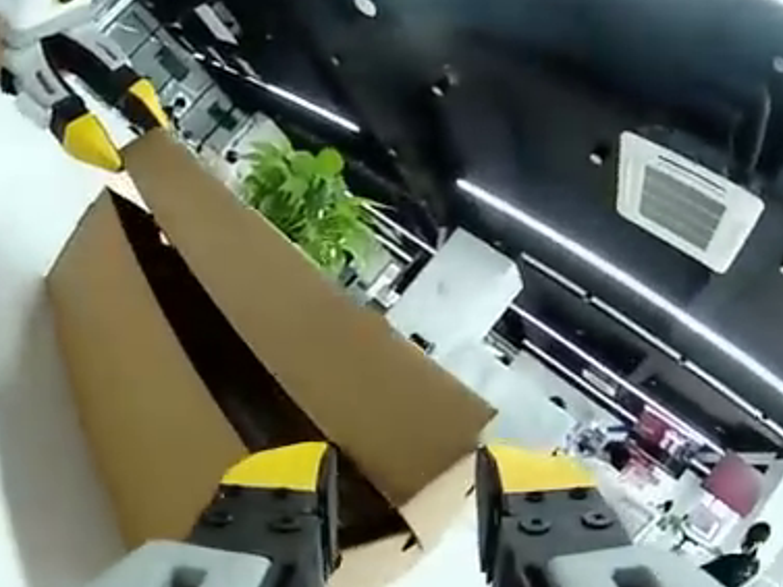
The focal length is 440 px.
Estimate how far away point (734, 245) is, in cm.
211.2
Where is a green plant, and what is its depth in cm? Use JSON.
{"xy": [295, 189], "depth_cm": 84.4}
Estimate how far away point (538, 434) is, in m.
1.108
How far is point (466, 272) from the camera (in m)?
5.815
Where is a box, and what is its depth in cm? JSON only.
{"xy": [277, 341], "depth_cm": 14.4}
